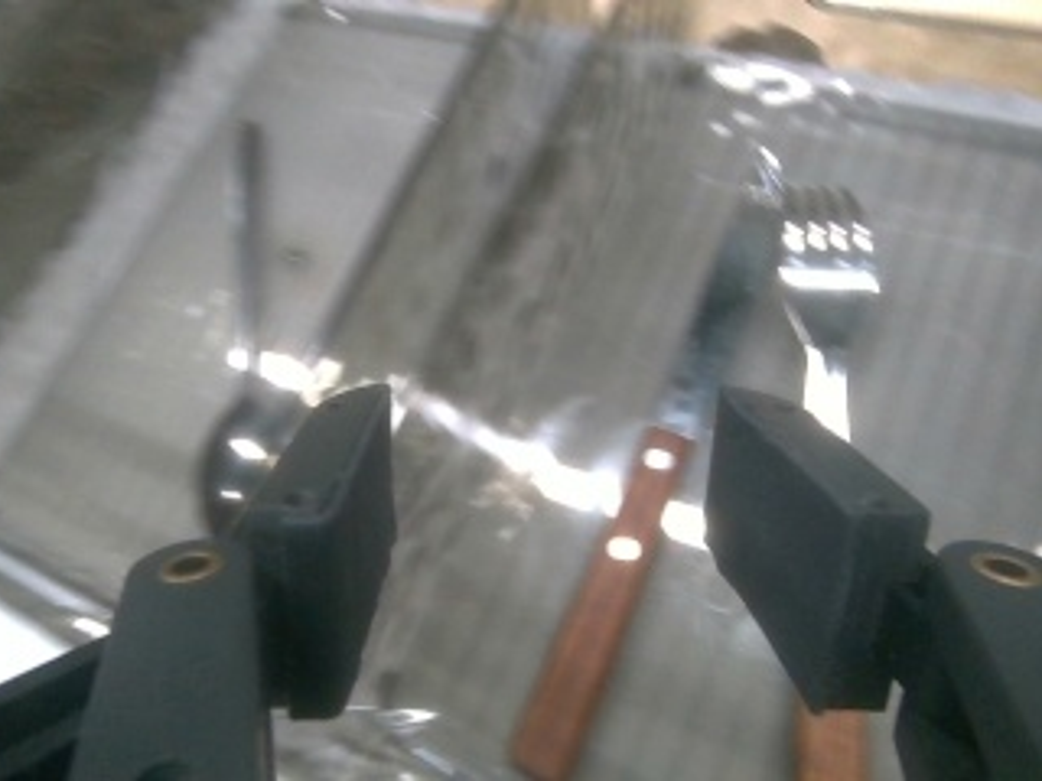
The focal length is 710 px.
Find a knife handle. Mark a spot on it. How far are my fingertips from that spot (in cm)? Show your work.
Where the fingertips would meet: pixel (543, 445), depth ≈ 11.2 cm
Knife handle: pixel (571, 678), depth ≈ 19.0 cm
Ahead = object depth - fingertip depth = 19.0 - 11.2 = 7.8 cm
Right of the fingertips ≈ 1.4 cm
Down from the fingertips ≈ 6.9 cm
Distance = √(ahead² + right² + down²) = √(7.8² + 1.4² + 6.9²) = 10.5 cm
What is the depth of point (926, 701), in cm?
6.6
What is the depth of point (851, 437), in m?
0.20
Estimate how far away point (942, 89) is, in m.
0.24
